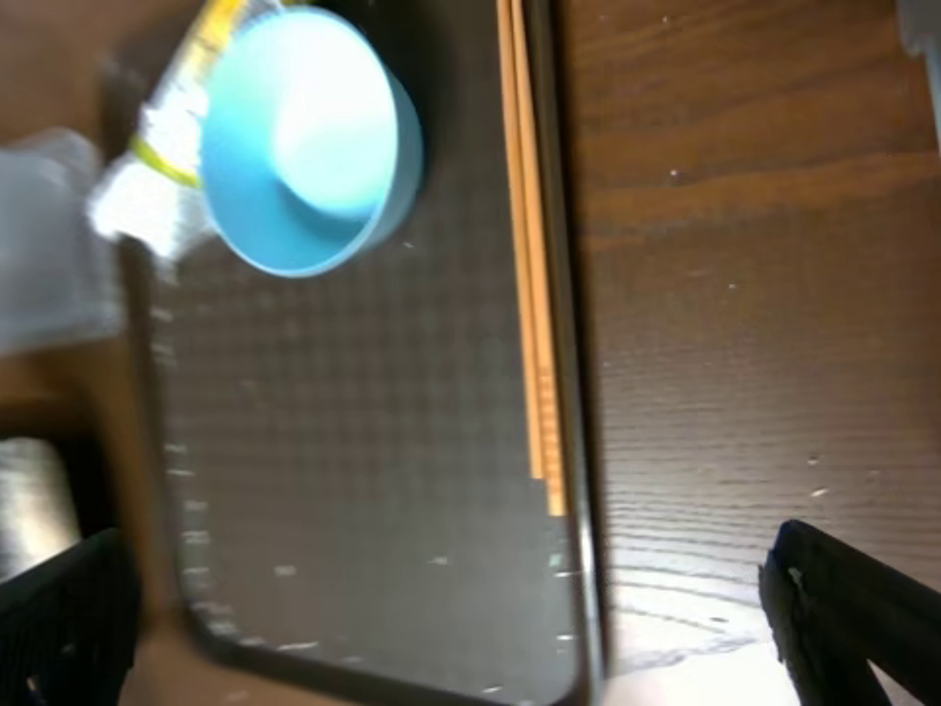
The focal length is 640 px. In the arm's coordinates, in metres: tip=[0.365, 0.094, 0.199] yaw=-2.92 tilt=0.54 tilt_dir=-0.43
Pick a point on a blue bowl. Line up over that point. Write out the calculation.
Blue bowl: pixel (306, 144)
Where the gripper would land: (648, 381)
Gap right in the image ~ -0.181 m
Gap up in the image ~ 0.118 m
Image right, in the arm's axes = (cos(yaw), sin(yaw)) = (cos(-2.92), sin(-2.92)) = (-0.976, -0.220)
Image up, in the arm's axes = (-sin(yaw), cos(yaw)) = (0.220, -0.976)
Move = gap right * image right + gap up * image up = -0.181 * (-0.976, -0.220) + 0.118 * (0.220, -0.976) = (0.203, -0.075) m
New position = tip + move = (0.365, 0.094) + (0.203, -0.075) = (0.568, 0.019) m
Length of the move = sqrt(0.203**2 + (-0.075)**2) = 0.216 m
Lined up before moving (within 0.02 m)? 0.216 >= 0.02, so no
